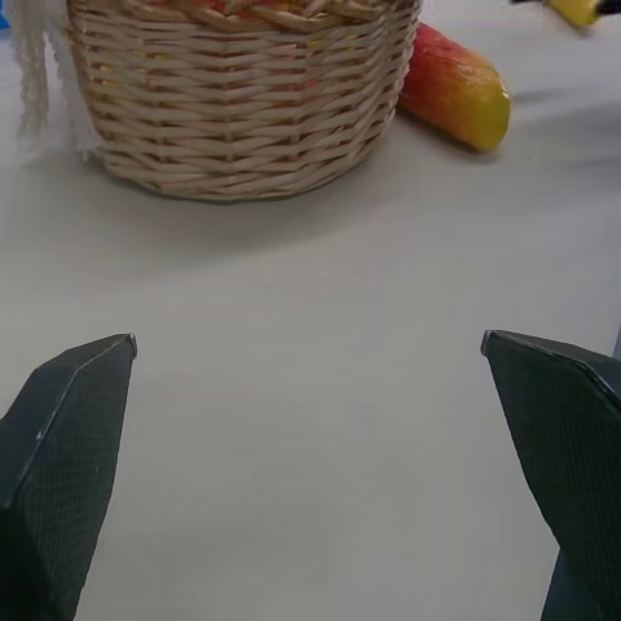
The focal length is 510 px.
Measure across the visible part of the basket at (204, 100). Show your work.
True size ≈ 15.9 cm
Opposite edges: (86, 100), (396, 100)
Apparent size = 396 − 86 = 310 px
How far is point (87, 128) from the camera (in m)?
0.26
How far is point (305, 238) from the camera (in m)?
0.25
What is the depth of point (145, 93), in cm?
23.0
